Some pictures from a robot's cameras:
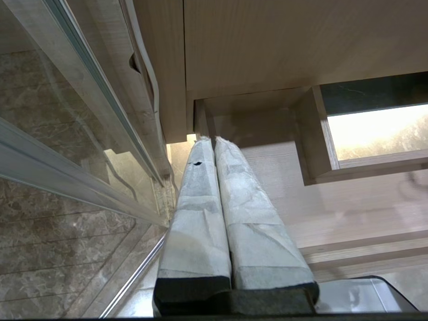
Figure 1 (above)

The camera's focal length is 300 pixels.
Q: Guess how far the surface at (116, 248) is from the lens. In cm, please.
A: Close to 91.0 centimetres.
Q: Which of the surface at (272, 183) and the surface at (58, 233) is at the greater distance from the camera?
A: The surface at (58, 233) lies farther out.
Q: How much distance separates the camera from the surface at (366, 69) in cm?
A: 60.6 centimetres.
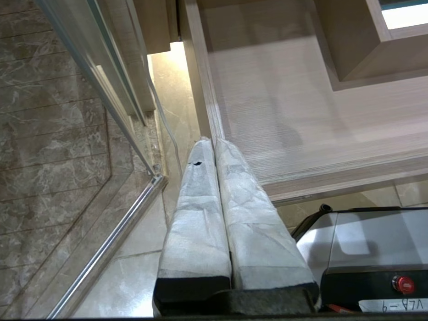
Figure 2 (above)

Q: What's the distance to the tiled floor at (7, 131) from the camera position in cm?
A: Maybe 74.1 centimetres.
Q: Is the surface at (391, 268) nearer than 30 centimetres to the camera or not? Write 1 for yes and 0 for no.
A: 0
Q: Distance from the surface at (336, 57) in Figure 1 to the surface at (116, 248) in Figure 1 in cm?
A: Estimated: 78.9 centimetres.
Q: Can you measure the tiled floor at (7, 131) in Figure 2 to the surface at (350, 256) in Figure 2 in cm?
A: approx 84.0 centimetres
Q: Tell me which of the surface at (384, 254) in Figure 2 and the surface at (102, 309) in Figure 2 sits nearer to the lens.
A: That would be the surface at (384, 254) in Figure 2.
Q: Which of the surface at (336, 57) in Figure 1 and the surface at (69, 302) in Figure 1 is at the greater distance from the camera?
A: The surface at (69, 302) in Figure 1 is the more distant one.
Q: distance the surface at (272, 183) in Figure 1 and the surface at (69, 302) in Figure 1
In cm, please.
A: It's about 69.2 centimetres.
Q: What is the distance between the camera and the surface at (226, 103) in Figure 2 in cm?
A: Depth: 54.6 centimetres.
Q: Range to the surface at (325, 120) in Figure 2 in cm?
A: Estimated at 55.3 centimetres.
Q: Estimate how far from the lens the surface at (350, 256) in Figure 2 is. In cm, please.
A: It's roughly 51.0 centimetres from the lens.
